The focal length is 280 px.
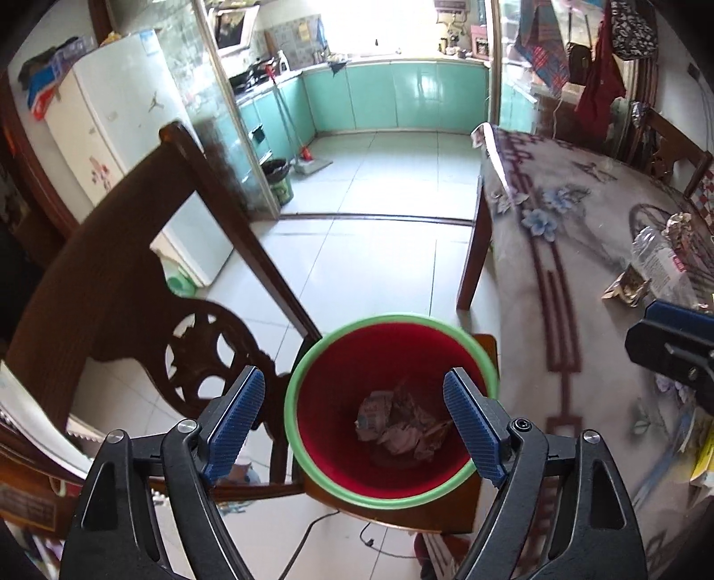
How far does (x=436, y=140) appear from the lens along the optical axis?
2.048 meters

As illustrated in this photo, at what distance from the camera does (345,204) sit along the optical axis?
5.383 feet

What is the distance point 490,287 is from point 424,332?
36.57 inches

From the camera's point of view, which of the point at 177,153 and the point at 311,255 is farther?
the point at 311,255

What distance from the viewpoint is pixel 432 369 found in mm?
399

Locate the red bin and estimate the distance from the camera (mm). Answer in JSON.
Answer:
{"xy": [393, 411], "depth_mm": 472}

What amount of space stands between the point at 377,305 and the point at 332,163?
4.615ft

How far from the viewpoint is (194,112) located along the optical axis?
1.109 metres

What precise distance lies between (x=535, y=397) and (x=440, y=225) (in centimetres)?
132.1

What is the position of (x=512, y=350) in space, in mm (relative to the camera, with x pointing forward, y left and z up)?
(235, -158, -57)

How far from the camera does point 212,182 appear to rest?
1.003ft

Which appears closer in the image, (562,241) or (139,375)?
(562,241)

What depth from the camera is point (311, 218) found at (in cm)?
160.5

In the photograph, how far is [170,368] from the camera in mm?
264

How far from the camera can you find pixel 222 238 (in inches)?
57.87

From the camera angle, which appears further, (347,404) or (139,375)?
(139,375)

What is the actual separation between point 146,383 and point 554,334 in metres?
1.601

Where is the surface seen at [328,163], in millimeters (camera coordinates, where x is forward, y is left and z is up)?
(2018, 195, 1043)
